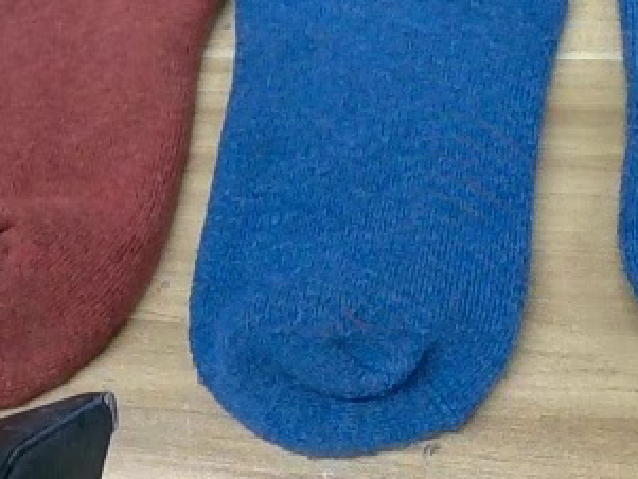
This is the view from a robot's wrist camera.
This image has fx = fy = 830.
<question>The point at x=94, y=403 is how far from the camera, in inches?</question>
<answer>3.8 inches</answer>
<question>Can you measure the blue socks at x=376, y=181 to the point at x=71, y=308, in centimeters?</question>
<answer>8.3 centimeters</answer>
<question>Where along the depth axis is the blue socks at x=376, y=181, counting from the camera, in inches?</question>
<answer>8.2 inches</answer>
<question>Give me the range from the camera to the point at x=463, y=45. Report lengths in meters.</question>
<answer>0.225 meters</answer>
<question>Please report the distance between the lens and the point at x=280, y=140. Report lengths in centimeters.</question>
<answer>22.4 centimeters</answer>
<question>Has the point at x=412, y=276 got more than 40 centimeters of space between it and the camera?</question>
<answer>nope</answer>
